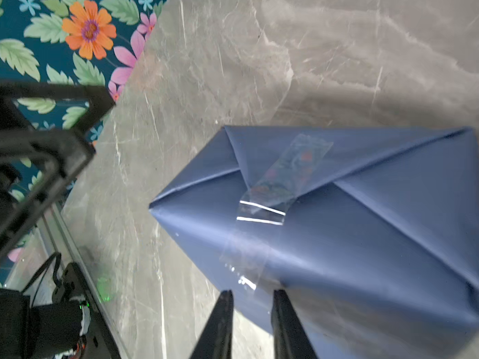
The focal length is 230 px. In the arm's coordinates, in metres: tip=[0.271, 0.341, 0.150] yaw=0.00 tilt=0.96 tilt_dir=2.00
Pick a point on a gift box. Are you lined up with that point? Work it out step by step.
Gift box: at (343, 216)
Where the gripper would land if lowered vertically: (327, 280)
Gap right in the picture ≈ 0.040 m
Gap up in the picture ≈ 0.029 m
Picture right, in the arm's axes = (cos(yaw), sin(yaw)) = (cos(0.00), sin(0.00)) = (1.000, 0.000)
Picture up, in the arm's axes = (-sin(yaw), cos(yaw)) = (0.000, 1.000)
Move = gap right × picture right + gap up × picture up = 0.040 × (1.000, 0.000) + 0.029 × (0.000, 1.000) = (0.040, 0.029) m
Goal = tip + move = (0.271, 0.341) + (0.040, 0.029) = (0.311, 0.370) m
Length of the move = √(0.040² + 0.029²) = 0.049 m
Lined up (within 0.02 m)? 0.049 ≥ 0.02, so no
